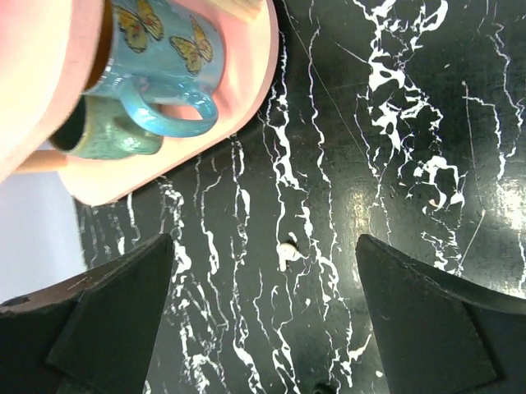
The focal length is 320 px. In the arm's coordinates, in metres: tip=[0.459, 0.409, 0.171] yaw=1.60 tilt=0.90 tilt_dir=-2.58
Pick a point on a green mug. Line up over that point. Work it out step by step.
Green mug: at (99, 130)
Going straight down, the gripper lands at: (361, 201)
Gap right in the image ≈ -0.202 m
Gap up in the image ≈ 0.065 m
Image right, in the arm's axes = (cos(yaw), sin(yaw)) = (cos(1.60), sin(1.60)) = (-0.029, 1.000)
Image up, in the arm's axes = (-sin(yaw), cos(yaw)) = (-1.000, -0.029)
Move = gap right × image right + gap up × image up = -0.202 × (-0.029, 1.000) + 0.065 × (-1.000, -0.029) = (-0.059, -0.204) m
New position = tip + move = (0.459, 0.409) + (-0.059, -0.204) = (0.400, 0.205) m
Distance to move = √((-0.059)² + (-0.204)²) = 0.212 m
Lined up before moving (within 0.02 m)? 0.212 ≥ 0.02, so no
